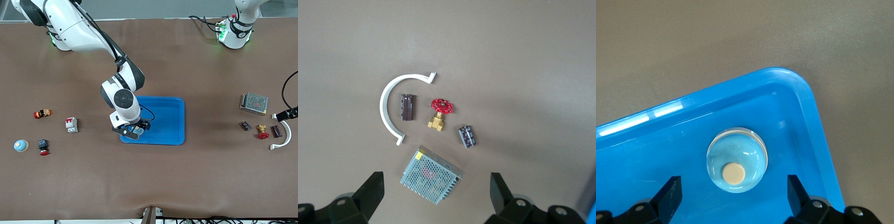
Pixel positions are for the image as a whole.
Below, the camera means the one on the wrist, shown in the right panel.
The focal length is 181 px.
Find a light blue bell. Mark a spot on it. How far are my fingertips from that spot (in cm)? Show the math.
Where the fingertips would meet: pixel (734, 178), depth: about 16.4 cm
Light blue bell: pixel (737, 160), depth: about 16.1 cm
Ahead = object depth - fingertip depth = 16.1 - 16.4 = -0.3 cm
Right of the fingertips: about 0.3 cm
Down from the fingertips: about -1.7 cm
Total distance = sqrt(ahead^2 + right^2 + down^2) = sqrt((-0.3)^2 + 0.3^2 + (-1.7)^2) = 1.8 cm
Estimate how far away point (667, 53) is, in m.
0.19
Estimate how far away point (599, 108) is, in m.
0.20
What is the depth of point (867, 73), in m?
0.18
